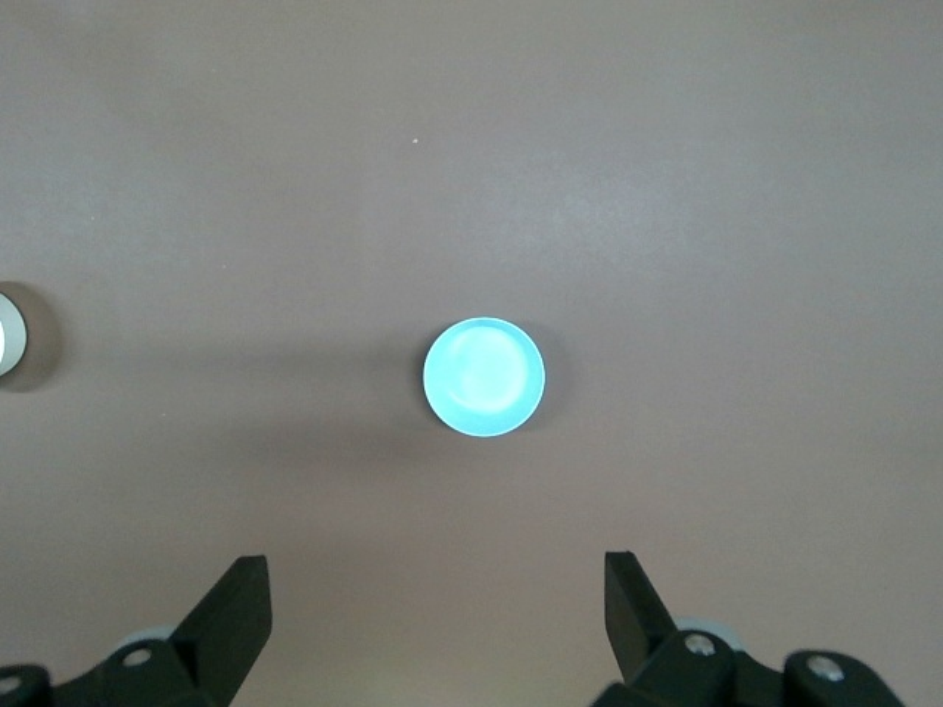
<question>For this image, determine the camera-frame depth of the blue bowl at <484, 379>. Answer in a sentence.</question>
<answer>The camera's distance to the blue bowl at <484, 379> comes out to 60.2 cm.</answer>
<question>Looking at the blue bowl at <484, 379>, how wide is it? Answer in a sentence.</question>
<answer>The physical width of the blue bowl at <484, 379> comes out to 12.6 cm.</answer>
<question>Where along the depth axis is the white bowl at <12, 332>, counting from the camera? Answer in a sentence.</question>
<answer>In camera coordinates, the white bowl at <12, 332> has a depth of 57.1 cm.</answer>
